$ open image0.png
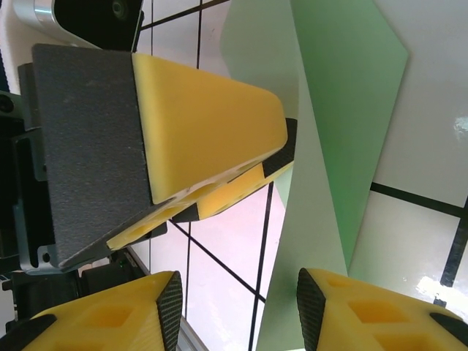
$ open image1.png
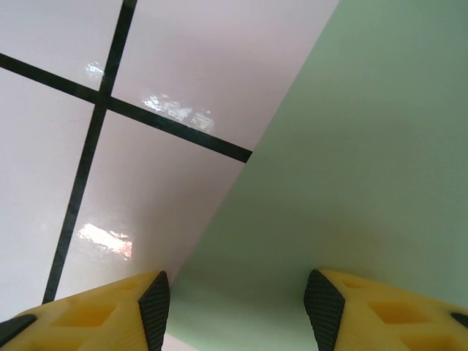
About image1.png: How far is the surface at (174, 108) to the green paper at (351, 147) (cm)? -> 5.3
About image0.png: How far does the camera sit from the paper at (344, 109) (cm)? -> 13.8
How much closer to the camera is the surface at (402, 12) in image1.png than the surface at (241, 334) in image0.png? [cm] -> 15.0
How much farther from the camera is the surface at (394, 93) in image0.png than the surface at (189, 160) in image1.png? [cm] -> 3.2
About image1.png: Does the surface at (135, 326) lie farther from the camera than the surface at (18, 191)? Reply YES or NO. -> NO
